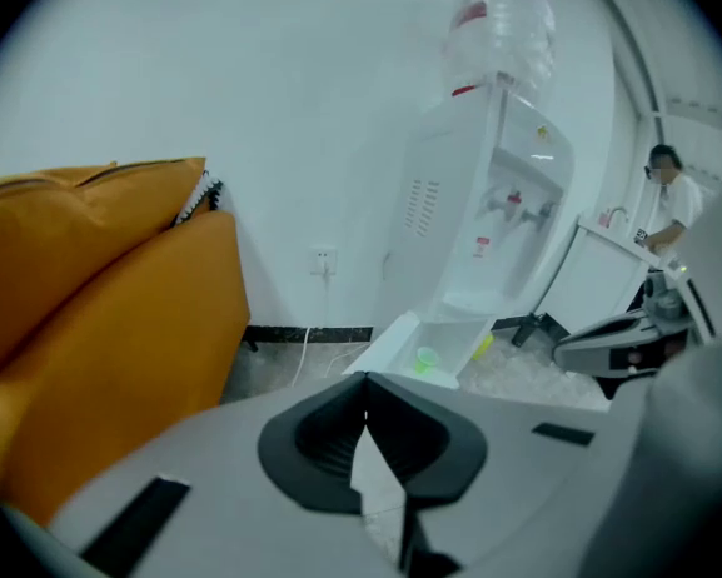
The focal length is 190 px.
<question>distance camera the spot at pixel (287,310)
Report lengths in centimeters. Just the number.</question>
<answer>66.7</answer>
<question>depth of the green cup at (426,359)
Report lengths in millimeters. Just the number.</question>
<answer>633</answer>
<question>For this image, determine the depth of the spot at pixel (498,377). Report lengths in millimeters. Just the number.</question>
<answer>735</answer>
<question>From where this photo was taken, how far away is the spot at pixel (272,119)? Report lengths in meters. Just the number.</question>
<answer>0.336</answer>
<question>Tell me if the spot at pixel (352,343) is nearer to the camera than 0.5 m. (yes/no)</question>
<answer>No.</answer>
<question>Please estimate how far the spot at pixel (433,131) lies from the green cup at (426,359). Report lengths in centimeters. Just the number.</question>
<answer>67.2</answer>
